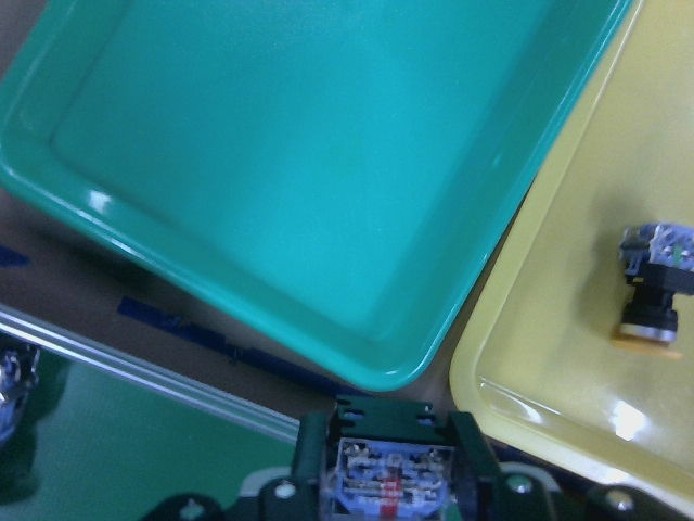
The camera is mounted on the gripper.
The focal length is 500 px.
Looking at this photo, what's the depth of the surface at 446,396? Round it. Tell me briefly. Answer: Roughly 30 centimeters from the viewpoint.
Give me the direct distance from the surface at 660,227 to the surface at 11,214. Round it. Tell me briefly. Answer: My estimate is 35 centimeters.
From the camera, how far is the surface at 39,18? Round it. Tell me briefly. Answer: The camera is 24 centimeters from the surface at 39,18.
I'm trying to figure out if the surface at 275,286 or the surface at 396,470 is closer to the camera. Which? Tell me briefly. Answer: That's the surface at 396,470.
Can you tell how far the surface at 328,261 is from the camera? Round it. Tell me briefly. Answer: It's 28 centimeters away.
